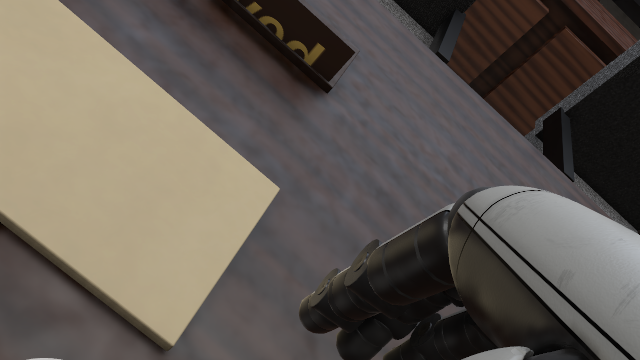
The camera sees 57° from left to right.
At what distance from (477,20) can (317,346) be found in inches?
90.31

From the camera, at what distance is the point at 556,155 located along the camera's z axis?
6.097 feet

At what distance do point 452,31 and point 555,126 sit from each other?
50.6 cm

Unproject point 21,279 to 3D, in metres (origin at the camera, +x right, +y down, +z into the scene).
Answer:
(-0.223, 0.074, 0.443)

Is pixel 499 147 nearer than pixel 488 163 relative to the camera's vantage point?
No

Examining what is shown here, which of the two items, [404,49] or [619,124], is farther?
[619,124]

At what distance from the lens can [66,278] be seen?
46.4 cm

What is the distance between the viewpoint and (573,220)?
0.414ft

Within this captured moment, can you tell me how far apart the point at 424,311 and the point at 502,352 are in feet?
0.502

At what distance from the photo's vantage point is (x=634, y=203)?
85.81 inches

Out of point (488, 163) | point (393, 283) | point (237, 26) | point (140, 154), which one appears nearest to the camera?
point (393, 283)

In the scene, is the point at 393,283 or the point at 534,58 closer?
the point at 393,283

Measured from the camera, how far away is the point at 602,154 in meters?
2.121

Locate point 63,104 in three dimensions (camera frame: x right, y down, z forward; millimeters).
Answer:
(-237, -70, 547)

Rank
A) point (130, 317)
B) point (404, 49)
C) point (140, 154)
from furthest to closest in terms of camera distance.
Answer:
point (404, 49) → point (140, 154) → point (130, 317)

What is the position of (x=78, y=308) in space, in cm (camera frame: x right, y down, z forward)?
(-18.6, 9.9, 45.6)

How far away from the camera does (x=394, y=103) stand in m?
0.985

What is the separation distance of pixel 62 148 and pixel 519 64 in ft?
8.173

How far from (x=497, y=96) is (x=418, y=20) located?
820 mm

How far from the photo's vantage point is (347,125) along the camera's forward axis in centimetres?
85.4

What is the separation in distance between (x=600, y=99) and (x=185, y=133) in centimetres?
179.4

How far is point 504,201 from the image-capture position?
14.8 cm

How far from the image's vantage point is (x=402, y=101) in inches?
39.68
